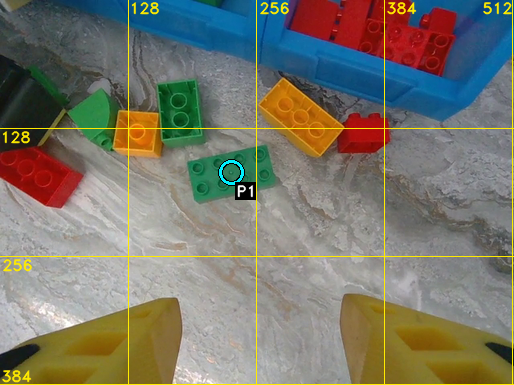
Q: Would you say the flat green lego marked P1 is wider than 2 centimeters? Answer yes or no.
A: yes
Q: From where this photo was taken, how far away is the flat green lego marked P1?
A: 24.0 centimeters
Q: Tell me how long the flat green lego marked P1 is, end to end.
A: 6.4 centimeters
